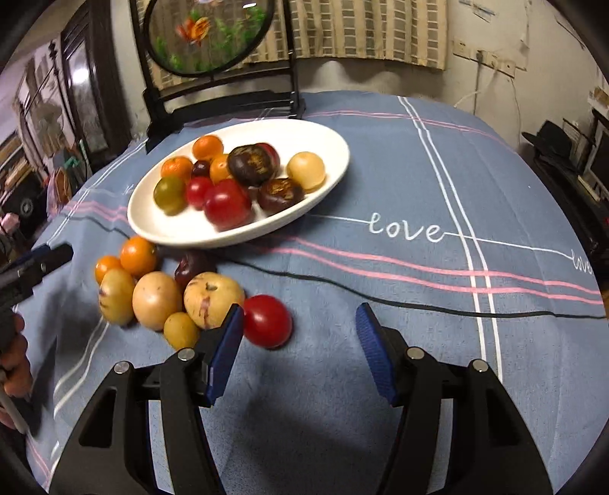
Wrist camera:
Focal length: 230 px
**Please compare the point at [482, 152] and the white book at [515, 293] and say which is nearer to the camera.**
Not in view

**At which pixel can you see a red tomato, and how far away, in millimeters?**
[267, 321], 122mm

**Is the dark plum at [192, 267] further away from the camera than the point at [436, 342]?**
Yes

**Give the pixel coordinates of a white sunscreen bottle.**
Can't see any white sunscreen bottle

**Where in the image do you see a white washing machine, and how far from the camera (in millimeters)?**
White washing machine not visible

